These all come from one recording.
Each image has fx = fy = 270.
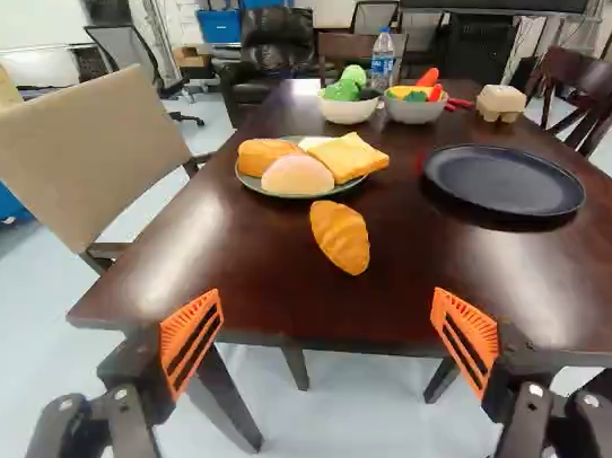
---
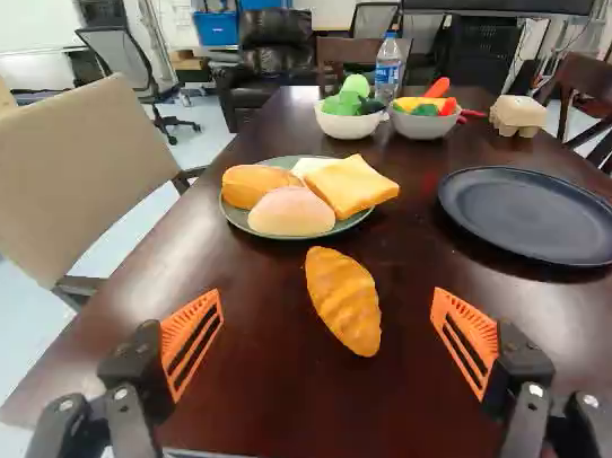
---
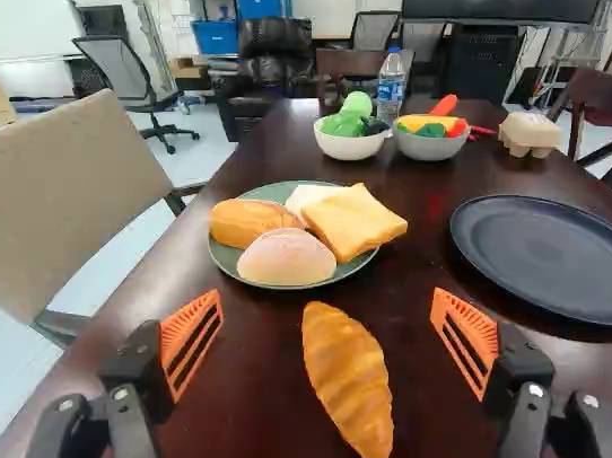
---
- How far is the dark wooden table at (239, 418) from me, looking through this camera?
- around 21.9 centimetres
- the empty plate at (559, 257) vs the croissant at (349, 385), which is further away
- the empty plate
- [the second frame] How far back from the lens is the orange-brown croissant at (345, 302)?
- around 24.5 centimetres
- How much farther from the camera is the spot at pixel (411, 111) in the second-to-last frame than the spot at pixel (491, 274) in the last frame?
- 32.9 centimetres
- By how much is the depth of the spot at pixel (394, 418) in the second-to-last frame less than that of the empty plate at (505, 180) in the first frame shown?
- 26.9 centimetres
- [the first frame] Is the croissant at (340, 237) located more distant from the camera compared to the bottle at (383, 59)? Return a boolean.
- false
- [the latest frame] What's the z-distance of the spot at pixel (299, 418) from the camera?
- around 21.5 centimetres
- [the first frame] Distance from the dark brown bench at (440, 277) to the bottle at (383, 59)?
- around 70.0 centimetres
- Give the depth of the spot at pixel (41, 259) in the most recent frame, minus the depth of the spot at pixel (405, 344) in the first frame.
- 25.8 centimetres
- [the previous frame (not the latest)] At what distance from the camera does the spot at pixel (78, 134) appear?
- around 57.3 centimetres
